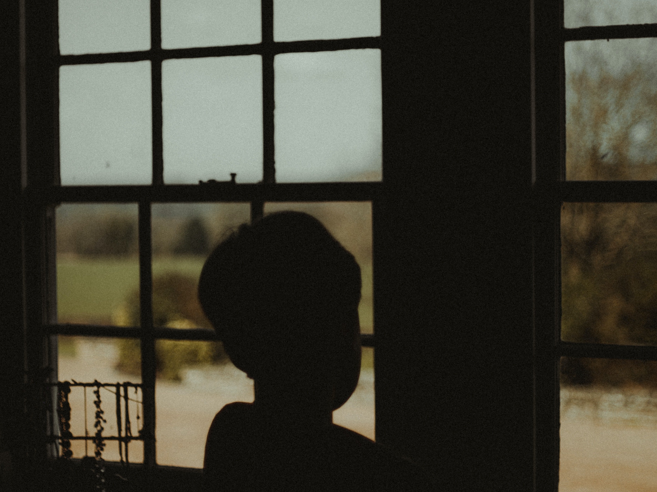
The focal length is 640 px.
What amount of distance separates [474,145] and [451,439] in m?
0.75

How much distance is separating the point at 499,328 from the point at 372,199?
47cm

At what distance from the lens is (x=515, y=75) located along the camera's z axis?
62.3 inches

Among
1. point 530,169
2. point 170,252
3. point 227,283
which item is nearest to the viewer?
point 227,283

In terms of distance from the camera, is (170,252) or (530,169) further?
(170,252)

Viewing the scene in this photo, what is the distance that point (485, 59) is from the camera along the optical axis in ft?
5.24

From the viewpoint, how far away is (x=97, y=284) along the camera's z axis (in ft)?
6.54

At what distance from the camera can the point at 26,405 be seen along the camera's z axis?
6.18 ft

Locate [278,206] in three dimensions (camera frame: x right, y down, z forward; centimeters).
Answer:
(-14, -12, 185)

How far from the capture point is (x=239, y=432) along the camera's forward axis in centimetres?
89

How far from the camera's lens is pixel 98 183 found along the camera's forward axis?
6.48 feet

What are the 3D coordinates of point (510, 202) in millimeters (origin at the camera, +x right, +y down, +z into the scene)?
(454, -108, 1599)

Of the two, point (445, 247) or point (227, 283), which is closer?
point (227, 283)

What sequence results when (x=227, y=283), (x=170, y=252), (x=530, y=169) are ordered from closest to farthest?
(x=227, y=283), (x=530, y=169), (x=170, y=252)

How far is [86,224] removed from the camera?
2.01 m

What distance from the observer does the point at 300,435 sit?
32.7 inches

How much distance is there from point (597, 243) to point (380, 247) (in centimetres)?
55

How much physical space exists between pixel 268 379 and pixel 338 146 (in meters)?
1.05

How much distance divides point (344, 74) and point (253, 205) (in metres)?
0.45

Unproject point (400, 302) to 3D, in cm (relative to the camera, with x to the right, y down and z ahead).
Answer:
(19, 15, 167)

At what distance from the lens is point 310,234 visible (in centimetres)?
80

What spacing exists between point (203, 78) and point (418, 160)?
707 mm
